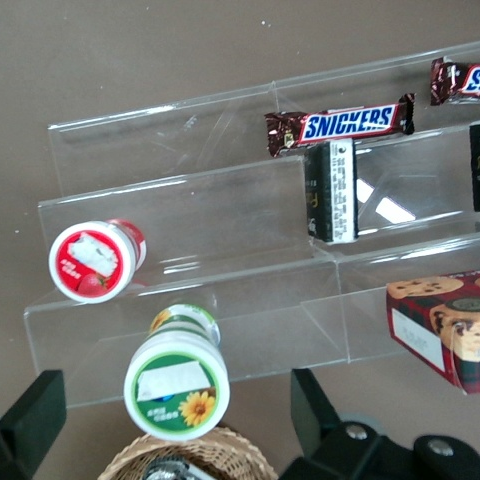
the red-lidded bottle located at (x=94, y=261) separation from fingertips:
12 cm
tip-to-green gum located at (x=178, y=384) offset:
left: 0 cm, then down: 3 cm, then forward: 4 cm
